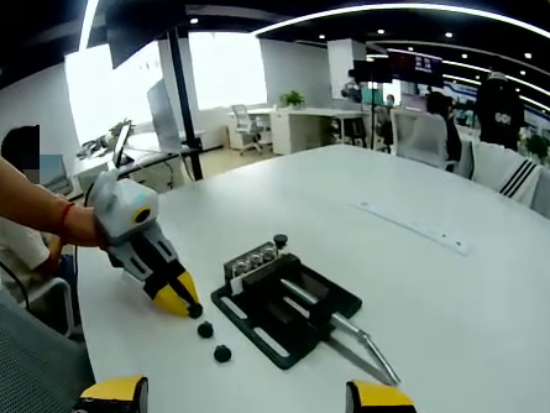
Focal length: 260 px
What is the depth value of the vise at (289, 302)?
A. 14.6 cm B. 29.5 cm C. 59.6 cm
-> B. 29.5 cm
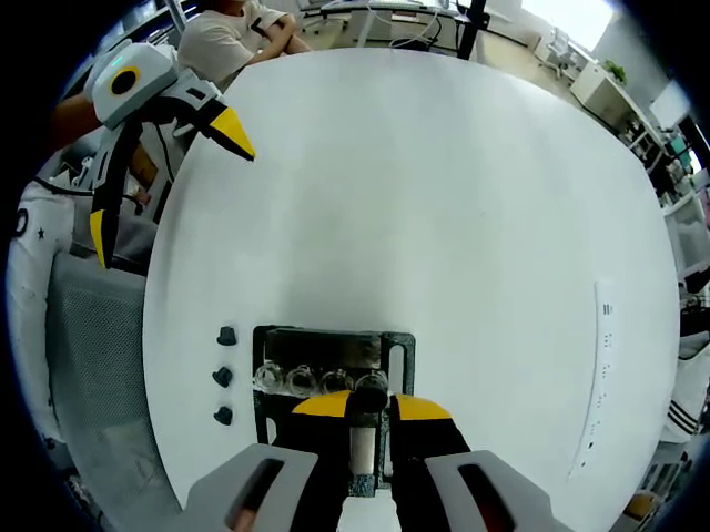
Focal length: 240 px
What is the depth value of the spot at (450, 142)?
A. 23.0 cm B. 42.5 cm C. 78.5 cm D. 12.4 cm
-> A. 23.0 cm
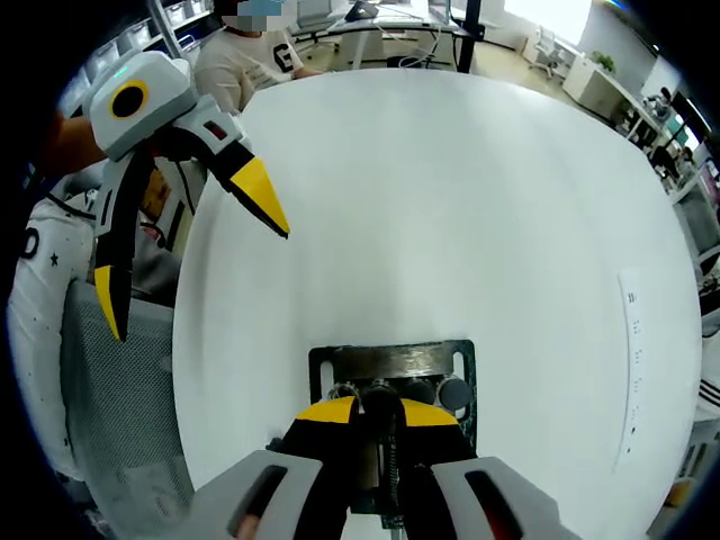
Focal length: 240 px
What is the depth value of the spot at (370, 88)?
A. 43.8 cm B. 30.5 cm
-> B. 30.5 cm
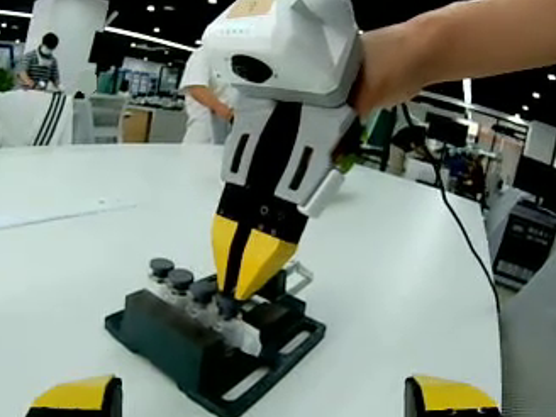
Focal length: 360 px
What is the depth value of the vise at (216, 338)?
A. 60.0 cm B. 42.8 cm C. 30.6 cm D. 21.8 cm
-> D. 21.8 cm
